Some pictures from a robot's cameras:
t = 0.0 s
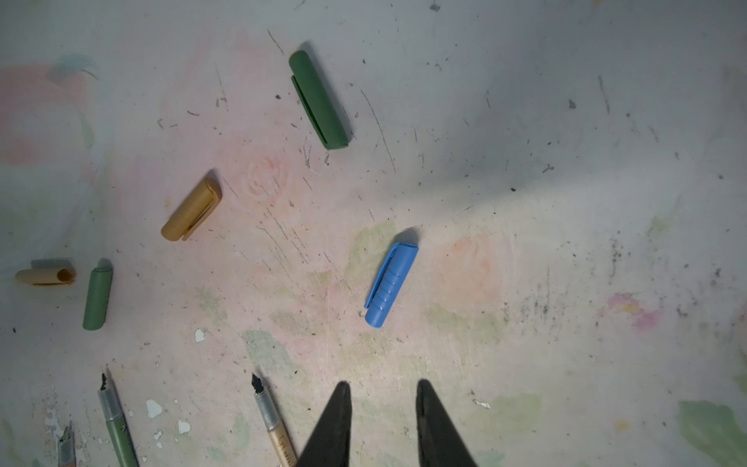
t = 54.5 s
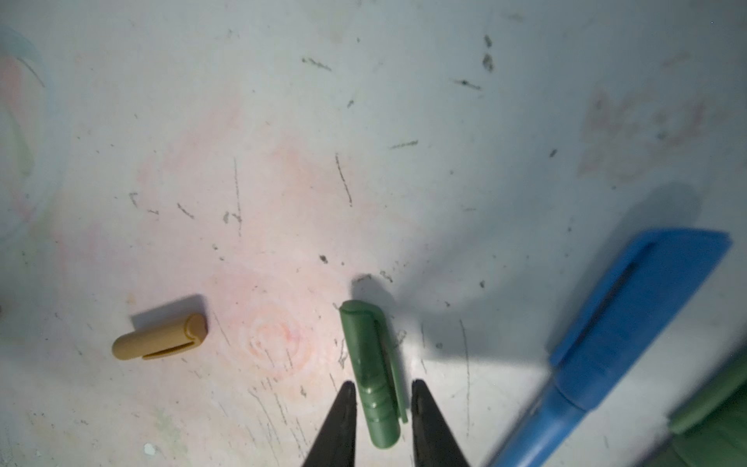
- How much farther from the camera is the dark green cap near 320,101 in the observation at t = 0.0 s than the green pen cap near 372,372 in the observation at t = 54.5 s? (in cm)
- 5.8 centimeters
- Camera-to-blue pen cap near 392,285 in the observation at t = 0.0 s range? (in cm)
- 16.8 centimeters
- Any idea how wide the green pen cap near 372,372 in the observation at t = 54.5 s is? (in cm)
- 1.6 centimeters
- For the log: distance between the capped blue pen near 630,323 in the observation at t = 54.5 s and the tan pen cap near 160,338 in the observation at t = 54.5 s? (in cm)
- 18.9 centimeters
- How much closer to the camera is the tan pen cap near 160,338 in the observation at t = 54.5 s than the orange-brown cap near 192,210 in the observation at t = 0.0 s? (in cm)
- 6.3 centimeters
